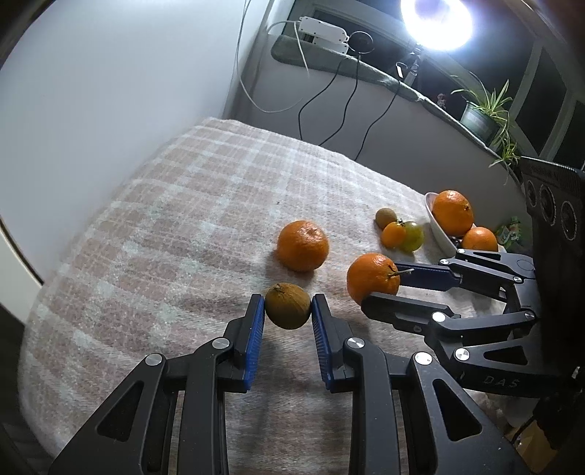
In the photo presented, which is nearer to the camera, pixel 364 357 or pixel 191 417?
pixel 191 417

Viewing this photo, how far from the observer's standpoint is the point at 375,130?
55.6cm

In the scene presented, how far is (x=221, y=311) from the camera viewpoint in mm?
134

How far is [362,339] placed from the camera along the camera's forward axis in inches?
3.18

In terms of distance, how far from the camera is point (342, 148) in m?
0.610

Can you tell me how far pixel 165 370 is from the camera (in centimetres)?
6.3

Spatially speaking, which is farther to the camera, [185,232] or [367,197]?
[367,197]

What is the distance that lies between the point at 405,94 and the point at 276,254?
1.986 feet

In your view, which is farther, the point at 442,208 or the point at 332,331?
the point at 442,208

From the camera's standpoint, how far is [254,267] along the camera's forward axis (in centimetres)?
16.4

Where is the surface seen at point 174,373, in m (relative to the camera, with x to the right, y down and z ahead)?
(-0.042, 0.048, 0.065)

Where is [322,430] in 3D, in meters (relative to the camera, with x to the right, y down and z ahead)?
(0.020, 0.111, 0.098)

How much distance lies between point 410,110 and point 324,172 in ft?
1.490

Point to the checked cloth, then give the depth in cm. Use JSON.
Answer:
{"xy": [182, 219], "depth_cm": 17.2}

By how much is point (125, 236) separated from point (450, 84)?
1651 mm

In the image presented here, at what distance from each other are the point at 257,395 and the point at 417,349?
13.5 cm

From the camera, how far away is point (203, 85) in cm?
29.8

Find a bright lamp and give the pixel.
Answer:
(434,22)

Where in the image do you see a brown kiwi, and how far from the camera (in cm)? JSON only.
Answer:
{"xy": [287, 305], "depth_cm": 11.5}

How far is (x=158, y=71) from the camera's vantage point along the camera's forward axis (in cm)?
17.0
